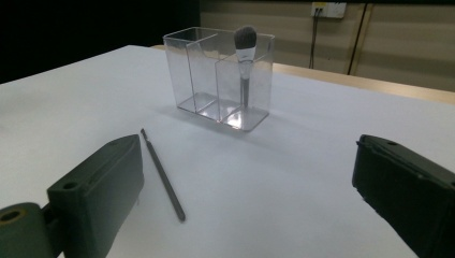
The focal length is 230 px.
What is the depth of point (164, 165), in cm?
24.4
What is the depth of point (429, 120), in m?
0.282
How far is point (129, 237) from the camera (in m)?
0.179
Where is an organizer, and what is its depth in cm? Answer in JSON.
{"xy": [203, 61], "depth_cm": 26.4}
